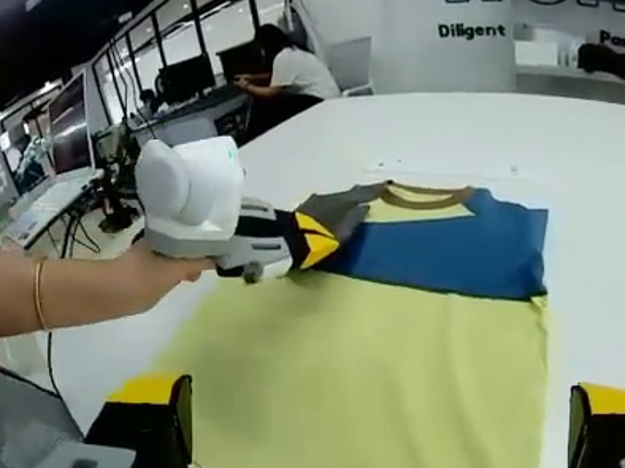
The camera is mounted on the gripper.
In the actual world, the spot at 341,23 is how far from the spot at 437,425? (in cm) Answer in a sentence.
The spot at 341,23 and the spot at 437,425 are 263.1 centimeters apart.
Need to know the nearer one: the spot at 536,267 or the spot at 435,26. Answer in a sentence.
Between the spot at 536,267 and the spot at 435,26, the one closer to the camera is the spot at 536,267.
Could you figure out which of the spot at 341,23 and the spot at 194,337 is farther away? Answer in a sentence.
Comparing the spot at 341,23 with the spot at 194,337, the object at greater depth is the spot at 341,23.
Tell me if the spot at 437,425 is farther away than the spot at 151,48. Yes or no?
no
